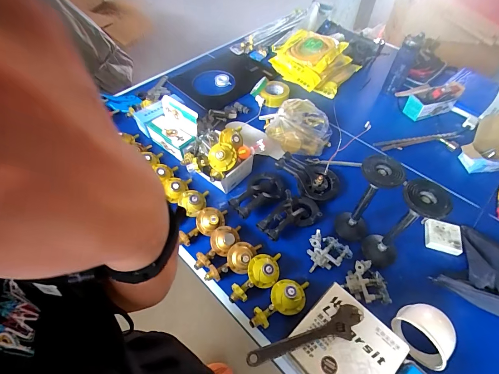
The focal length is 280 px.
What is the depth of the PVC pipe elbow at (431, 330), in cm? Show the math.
Edge pixels: (396, 313), (453, 352)
True size across the line of sight ≈ 15.2 cm
Size in pixels = √((453 - 396)² + (352 - 313)²) = 69 px
Distance from the camera = focal length × true size / size in pixels = 280 × 15.2 / 69 = 61.7 cm
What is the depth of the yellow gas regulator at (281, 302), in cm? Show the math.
Edge pixels: (305, 281), (265, 328)
True size across the line of sight ≈ 14.7 cm
Size in pixels = √((305 - 265)² + (328 - 281)²) = 62 px
Distance from the camera = focal length × true size / size in pixels = 280 × 14.7 / 62 = 66.4 cm
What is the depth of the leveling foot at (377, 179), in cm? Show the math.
Edge pixels: (392, 158), (338, 236)
True size across the line of sight ≈ 24.7 cm
Size in pixels = √((392 - 338)² + (236 - 158)²) = 95 px
Distance from the camera = focal length × true size / size in pixels = 280 × 24.7 / 95 = 72.8 cm
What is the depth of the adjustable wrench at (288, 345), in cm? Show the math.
Edge pixels: (249, 365), (359, 309)
True size across the line of sight ≈ 24.2 cm
Size in pixels = √((359 - 249)² + (365 - 309)²) = 123 px
Distance from the camera = focal length × true size / size in pixels = 280 × 24.2 / 123 = 55.1 cm
